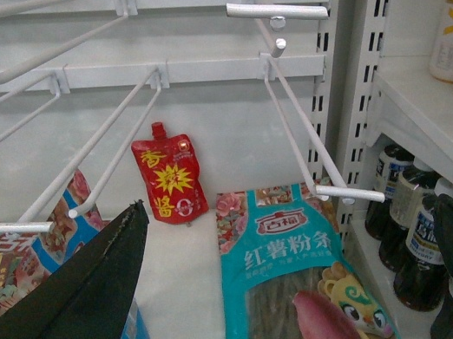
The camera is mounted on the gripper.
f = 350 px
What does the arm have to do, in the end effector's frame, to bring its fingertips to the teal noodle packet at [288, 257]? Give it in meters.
0.034 m right, 0.297 m down, 0.244 m forward.
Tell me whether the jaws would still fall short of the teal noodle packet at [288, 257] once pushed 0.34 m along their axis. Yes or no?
No.
